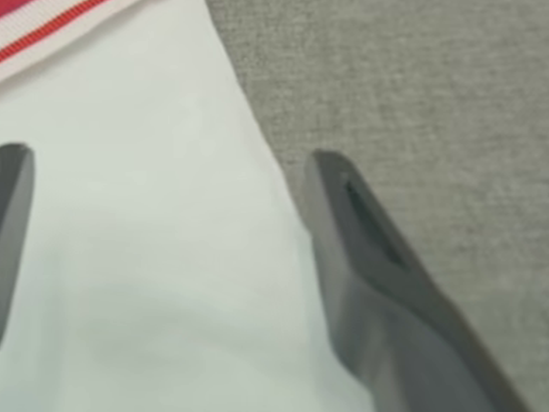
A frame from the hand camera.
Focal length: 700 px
The photo places the spot at pixel (99, 24) at a depth of fifteen centimetres.
The camera is separated from the white sleeve @ (68, 306) by twelve centimetres.
Along the camera's viewing axis, the spot at pixel (438, 407) is seven centimetres out.
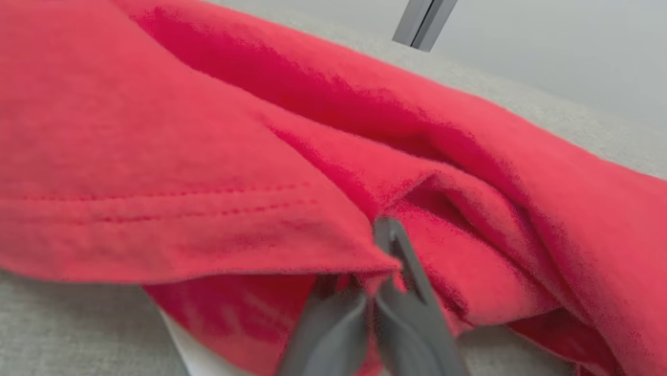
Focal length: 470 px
The photo places the shirt @ (155, 118) at a depth of ten centimetres.
The camera is separated from the spot at pixel (531, 177) by twelve centimetres.
Along the camera's viewing axis, the spot at pixel (537, 170) is twelve centimetres out.
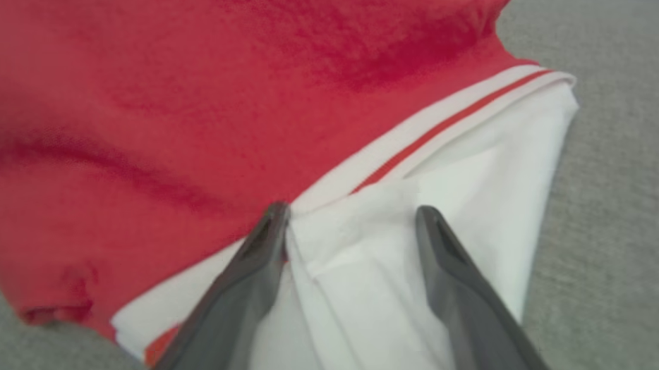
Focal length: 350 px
The photo places the white sleeve @ (470, 178) at a depth of ten centimetres.
The camera is separated from the spot at pixel (367, 63) by thirteen centimetres.
Along the camera's viewing axis, the spot at pixel (240, 48) is thirteen centimetres out.
